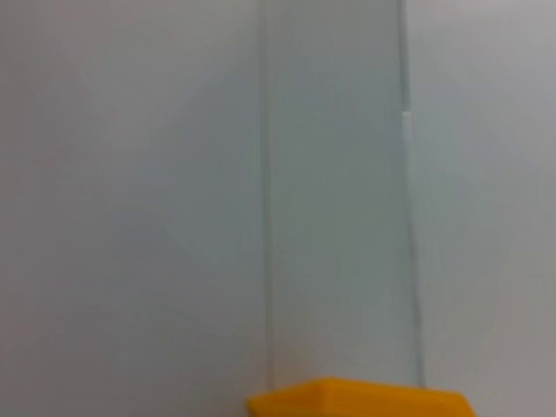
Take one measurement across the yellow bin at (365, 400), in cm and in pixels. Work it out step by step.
True size ≈ 22.2 cm
Opposite edges: (250, 397), (464, 397)
Apparent size = 464 - 250 = 214 px
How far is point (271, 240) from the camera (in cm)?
64.0
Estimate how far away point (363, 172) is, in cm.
83.7
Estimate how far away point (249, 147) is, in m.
0.63
